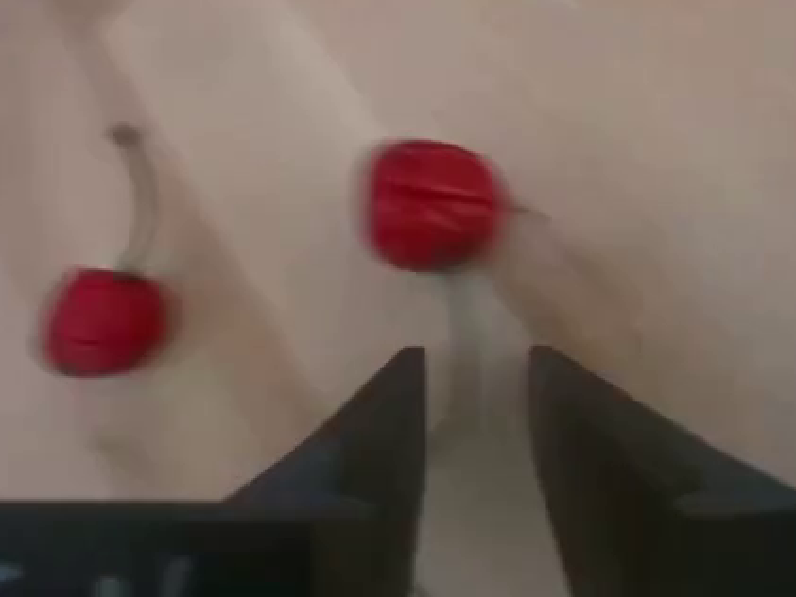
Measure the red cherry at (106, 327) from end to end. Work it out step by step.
Real size ≈ 2.1 cm
Opposite edges: (106, 271), (106, 375)
Apparent size = 375 - 271 = 104 px
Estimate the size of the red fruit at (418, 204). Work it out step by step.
Real size ≈ 2.3 cm
Opposite edges: (367, 204), (501, 204)
Apparent size = 501 - 367 = 134 px
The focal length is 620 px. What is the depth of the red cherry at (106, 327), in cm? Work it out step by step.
Depth = focal length * real size / apparent size = 620 * 2.1 / 104 = 12.5 cm
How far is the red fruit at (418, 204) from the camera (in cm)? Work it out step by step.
Depth = focal length * real size / apparent size = 620 * 2.3 / 134 = 10.6 cm
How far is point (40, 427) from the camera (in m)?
0.14
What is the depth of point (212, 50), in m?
0.14
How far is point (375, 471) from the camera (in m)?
0.06
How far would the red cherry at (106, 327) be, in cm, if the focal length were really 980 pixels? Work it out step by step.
Depth = focal length * real size / apparent size = 980 * 2.1 / 104 = 19.8 cm
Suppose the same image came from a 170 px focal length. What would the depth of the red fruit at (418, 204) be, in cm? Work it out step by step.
Depth = focal length * real size / apparent size = 170 * 2.3 / 134 = 2.9 cm
